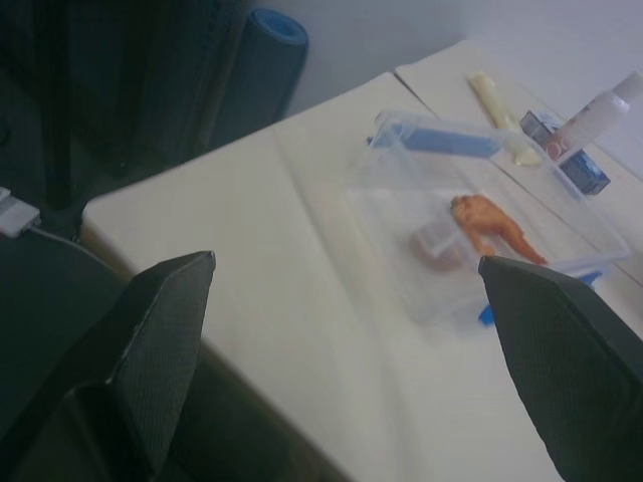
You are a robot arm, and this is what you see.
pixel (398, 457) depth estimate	19.2 cm
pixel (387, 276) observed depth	26.8 cm
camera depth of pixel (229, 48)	95.5 cm
